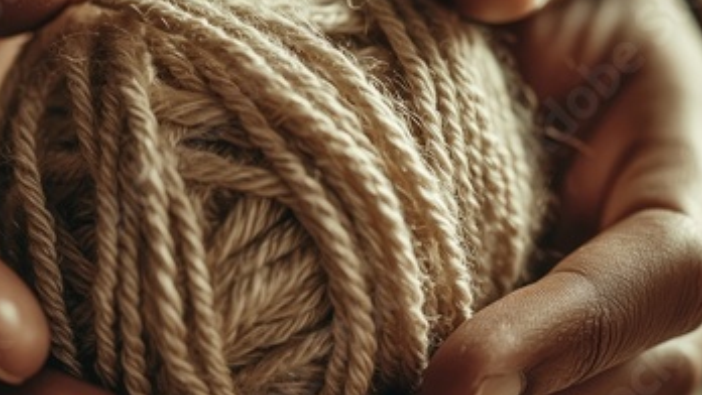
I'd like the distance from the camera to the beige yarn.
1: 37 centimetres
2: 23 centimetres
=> 2: 23 centimetres
